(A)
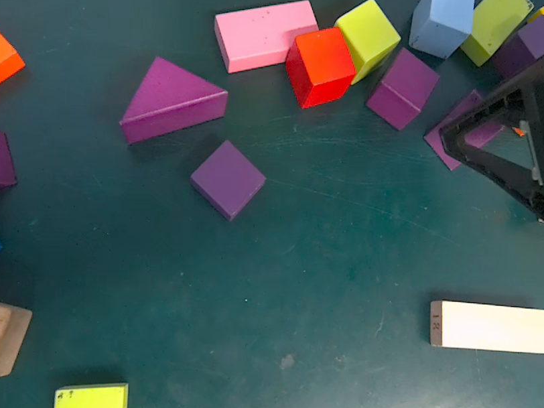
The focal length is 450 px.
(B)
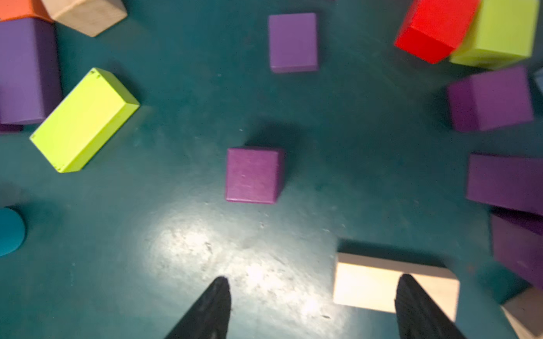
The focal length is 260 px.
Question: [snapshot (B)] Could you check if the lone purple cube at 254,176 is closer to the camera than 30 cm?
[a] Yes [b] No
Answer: a

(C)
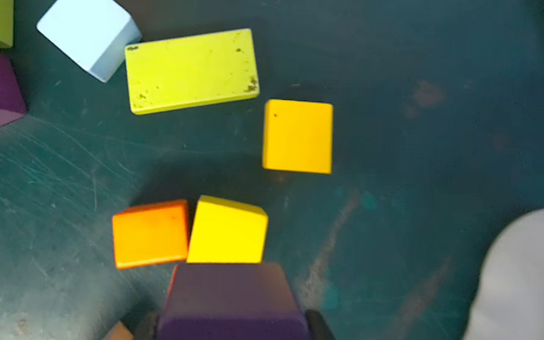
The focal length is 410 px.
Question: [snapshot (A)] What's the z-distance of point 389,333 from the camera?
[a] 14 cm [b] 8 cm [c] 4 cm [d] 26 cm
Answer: d

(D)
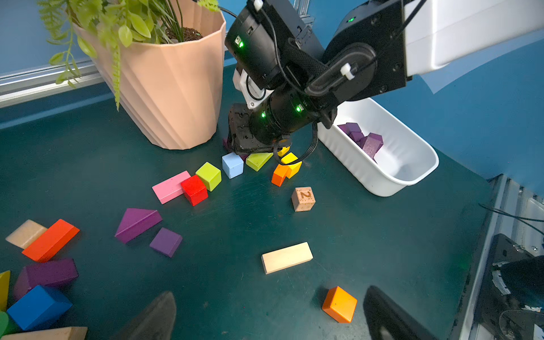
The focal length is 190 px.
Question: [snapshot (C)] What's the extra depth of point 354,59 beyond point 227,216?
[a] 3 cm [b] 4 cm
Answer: b

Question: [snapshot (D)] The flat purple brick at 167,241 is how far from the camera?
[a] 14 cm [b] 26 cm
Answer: b

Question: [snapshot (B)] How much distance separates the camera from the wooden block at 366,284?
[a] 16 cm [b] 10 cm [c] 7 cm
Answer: a

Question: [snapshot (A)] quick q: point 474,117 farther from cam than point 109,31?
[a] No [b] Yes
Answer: a

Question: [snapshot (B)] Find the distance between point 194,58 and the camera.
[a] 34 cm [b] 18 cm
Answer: b

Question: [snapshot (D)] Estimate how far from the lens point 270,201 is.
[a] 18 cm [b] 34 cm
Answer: b

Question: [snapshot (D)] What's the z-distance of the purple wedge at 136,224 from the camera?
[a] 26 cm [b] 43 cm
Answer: a

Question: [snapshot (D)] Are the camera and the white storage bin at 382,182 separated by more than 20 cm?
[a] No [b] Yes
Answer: b

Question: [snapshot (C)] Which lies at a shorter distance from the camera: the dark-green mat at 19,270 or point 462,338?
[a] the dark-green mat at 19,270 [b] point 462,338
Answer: a

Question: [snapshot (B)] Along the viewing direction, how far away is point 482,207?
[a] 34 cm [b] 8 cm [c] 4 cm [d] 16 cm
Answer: d

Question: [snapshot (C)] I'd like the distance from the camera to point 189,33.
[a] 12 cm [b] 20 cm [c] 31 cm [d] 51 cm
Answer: b

